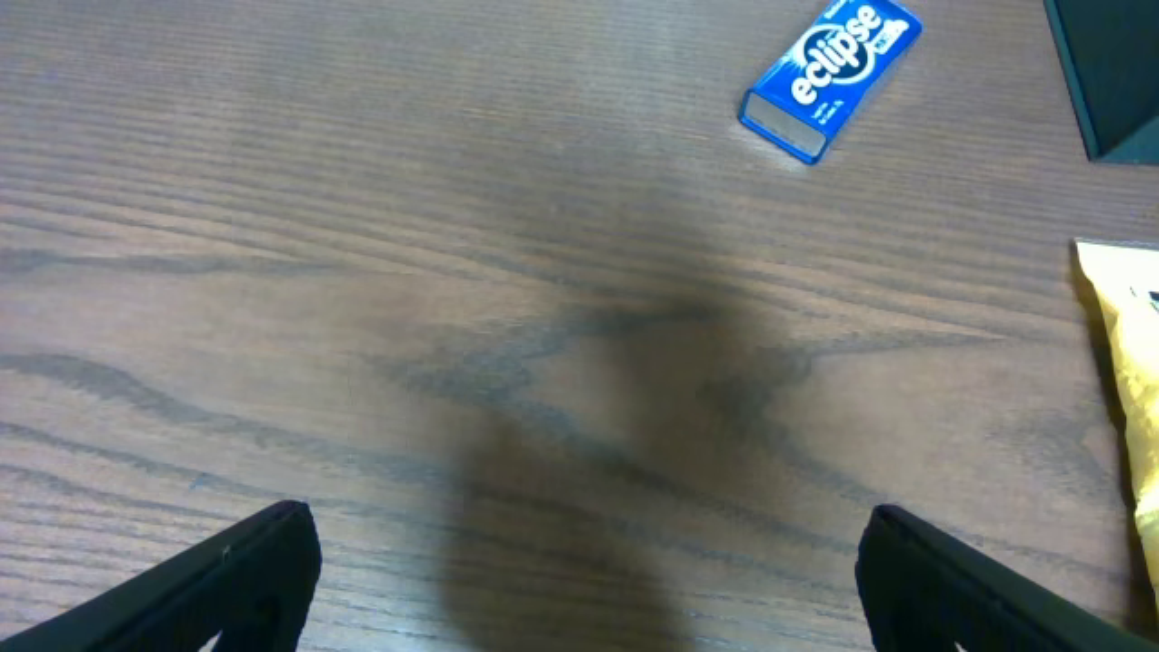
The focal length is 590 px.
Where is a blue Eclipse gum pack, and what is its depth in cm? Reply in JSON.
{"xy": [799, 105], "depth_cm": 22.6}
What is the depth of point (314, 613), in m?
0.18
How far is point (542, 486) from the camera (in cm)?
19.5
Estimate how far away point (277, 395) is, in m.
0.21
